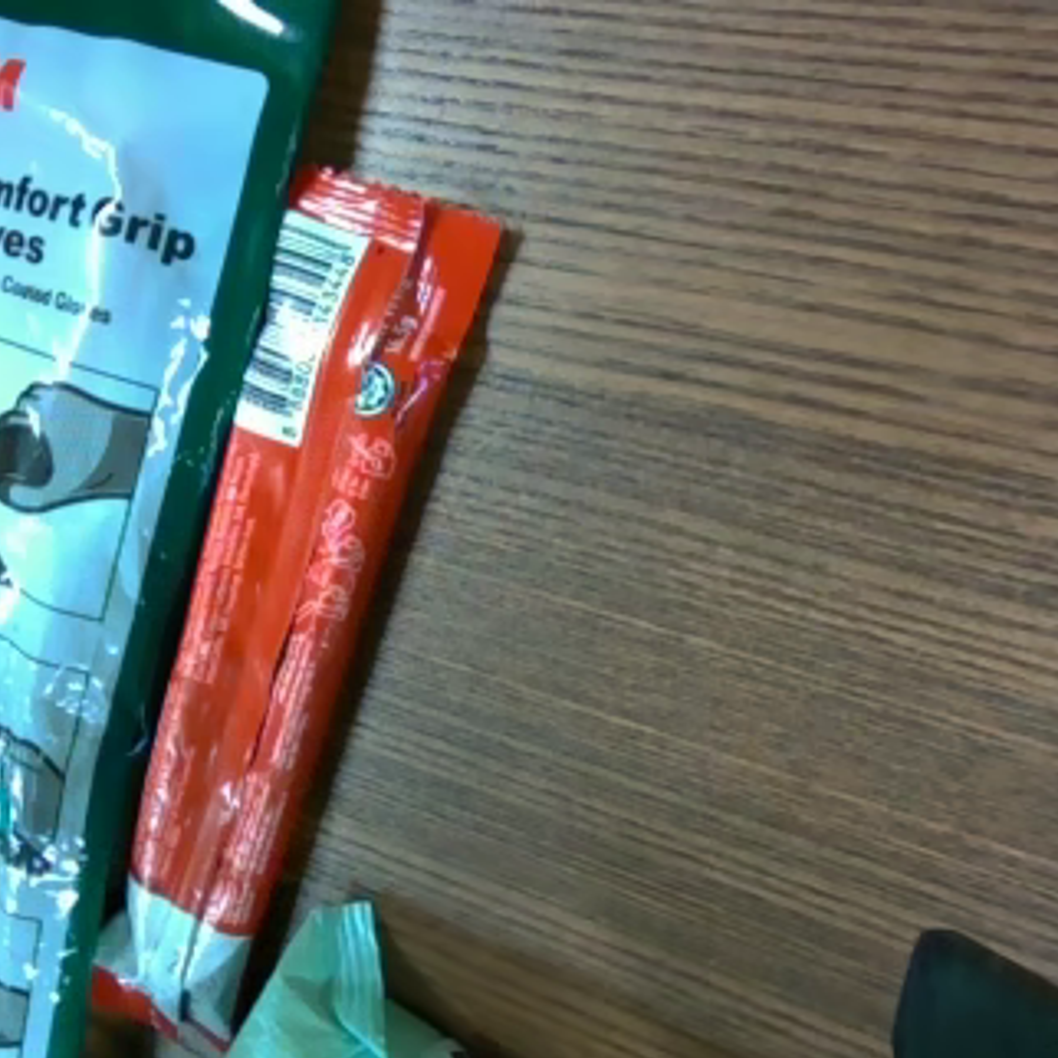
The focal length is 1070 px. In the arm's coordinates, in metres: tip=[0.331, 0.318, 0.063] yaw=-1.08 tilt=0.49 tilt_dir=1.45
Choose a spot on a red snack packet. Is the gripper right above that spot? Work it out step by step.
Red snack packet: pixel (382, 251)
Where the gripper would land: (577, 753)
Offset right in the picture ≈ -0.029 m
Offset up in the picture ≈ 0.073 m
Picture right, in the arm's axes = (cos(yaw), sin(yaw)) = (cos(-1.08), sin(-1.08)) = (0.471, -0.882)
Picture up, in the arm's axes = (-sin(yaw), cos(yaw)) = (0.882, 0.471)
Move = offset right * picture right + offset up * picture up = -0.029 * (0.471, -0.882) + 0.073 * (0.882, 0.471) = (0.051, 0.060) m
Goal = tip + move = (0.331, 0.318) + (0.051, 0.060) = (0.382, 0.378) m
Distance to move = sqrt(0.051^2 + 0.060^2) = 0.079 m
Lined up (within 0.02 m)? 0.079 >= 0.02, so no
